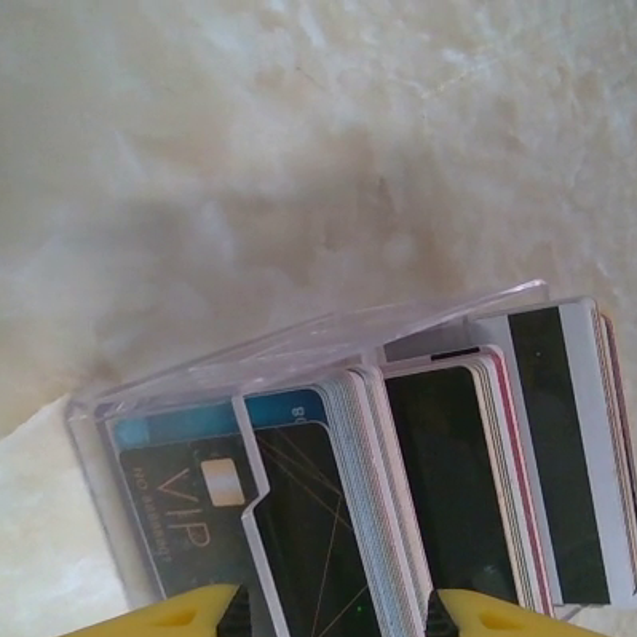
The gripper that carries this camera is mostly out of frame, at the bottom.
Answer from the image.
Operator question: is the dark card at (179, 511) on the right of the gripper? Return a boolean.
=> False
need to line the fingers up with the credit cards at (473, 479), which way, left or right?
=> Right.
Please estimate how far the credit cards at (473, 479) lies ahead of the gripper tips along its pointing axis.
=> 5.7 centimetres.
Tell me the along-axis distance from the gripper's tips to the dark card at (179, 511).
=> 4.8 centimetres.
